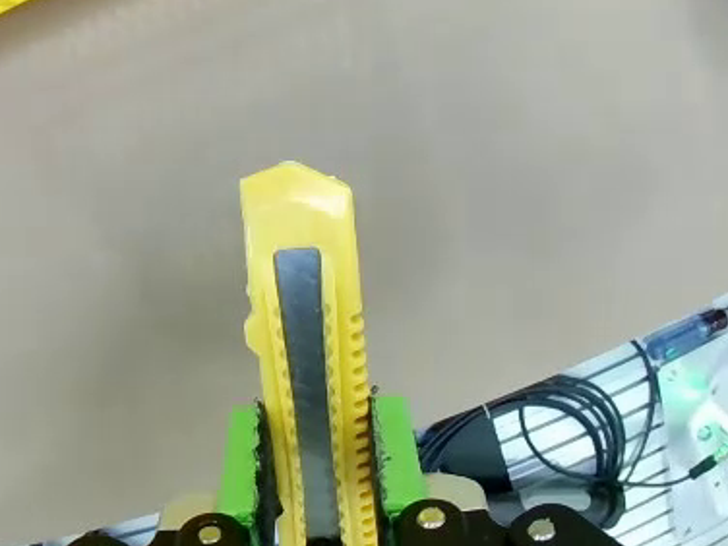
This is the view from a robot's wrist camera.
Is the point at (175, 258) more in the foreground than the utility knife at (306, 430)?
no
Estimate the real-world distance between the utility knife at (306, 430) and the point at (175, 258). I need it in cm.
Best guess: 30.2 cm.
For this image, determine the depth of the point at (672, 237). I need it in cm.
Around 45.9 cm.
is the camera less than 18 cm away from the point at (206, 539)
yes
